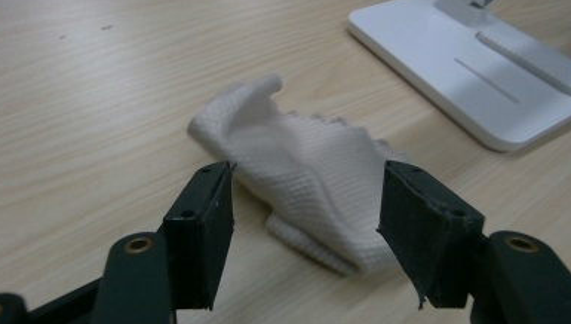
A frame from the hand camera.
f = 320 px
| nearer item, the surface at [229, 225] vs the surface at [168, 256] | The surface at [168, 256]. |
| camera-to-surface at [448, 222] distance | 6.9 centimetres. |
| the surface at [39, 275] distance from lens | 13.6 centimetres. |
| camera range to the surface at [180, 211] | 7.2 centimetres. |
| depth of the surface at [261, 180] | 14.0 centimetres. |
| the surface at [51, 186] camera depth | 16.3 centimetres. |
